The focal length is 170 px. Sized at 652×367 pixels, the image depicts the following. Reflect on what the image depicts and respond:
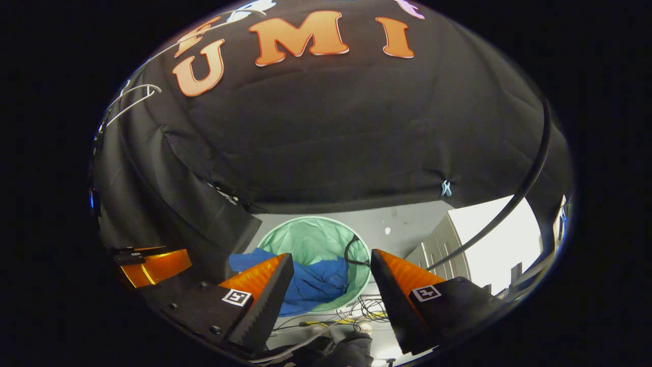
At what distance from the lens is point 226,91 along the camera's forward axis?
466 mm

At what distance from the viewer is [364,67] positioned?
18.47 inches

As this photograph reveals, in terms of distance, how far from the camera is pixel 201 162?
743 millimetres

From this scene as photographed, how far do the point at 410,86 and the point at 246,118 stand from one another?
0.741 m

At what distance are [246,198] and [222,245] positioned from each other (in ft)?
1.402

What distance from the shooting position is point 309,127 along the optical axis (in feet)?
2.211

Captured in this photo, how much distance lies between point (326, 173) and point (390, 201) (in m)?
0.546

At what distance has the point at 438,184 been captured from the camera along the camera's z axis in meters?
1.001

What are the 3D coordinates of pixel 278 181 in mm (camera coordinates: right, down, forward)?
(-280, -40, 916)

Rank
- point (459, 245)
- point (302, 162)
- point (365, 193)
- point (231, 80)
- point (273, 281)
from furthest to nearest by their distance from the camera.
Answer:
point (365, 193) > point (302, 162) > point (231, 80) > point (459, 245) > point (273, 281)

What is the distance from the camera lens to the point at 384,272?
104 millimetres

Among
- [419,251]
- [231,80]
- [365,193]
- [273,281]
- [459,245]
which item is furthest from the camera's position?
[365,193]

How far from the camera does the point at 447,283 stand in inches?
2.41

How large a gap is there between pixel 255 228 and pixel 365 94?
1.193 metres

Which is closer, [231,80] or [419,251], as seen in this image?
[231,80]

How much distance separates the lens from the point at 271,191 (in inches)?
38.74

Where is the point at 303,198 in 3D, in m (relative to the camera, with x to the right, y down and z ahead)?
(-0.153, 0.083, 1.051)

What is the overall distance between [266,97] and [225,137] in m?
0.308

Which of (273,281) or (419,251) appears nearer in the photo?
(273,281)

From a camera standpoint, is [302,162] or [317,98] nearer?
[317,98]

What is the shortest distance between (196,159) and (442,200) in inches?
70.61

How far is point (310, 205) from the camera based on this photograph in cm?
110.7

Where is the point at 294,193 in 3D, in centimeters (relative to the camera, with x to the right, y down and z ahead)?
(-20.5, 4.4, 101.0)
